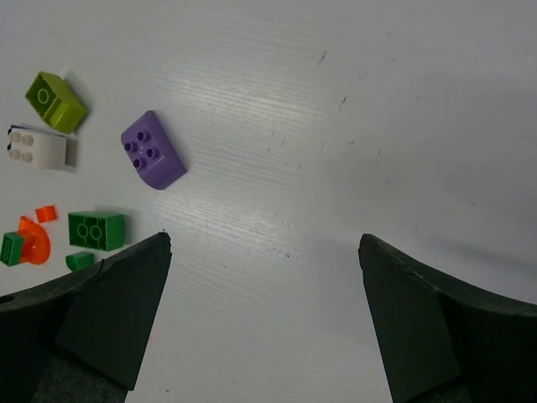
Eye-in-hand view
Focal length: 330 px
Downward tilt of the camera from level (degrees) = 69
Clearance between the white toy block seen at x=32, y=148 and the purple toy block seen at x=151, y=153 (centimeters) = 7.8
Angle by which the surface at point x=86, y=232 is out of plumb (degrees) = 89
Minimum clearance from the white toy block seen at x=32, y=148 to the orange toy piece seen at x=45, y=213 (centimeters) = 4.7
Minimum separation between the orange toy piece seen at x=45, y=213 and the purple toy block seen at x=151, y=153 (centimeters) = 13.1
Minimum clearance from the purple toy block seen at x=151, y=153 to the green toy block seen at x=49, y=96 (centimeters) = 5.9
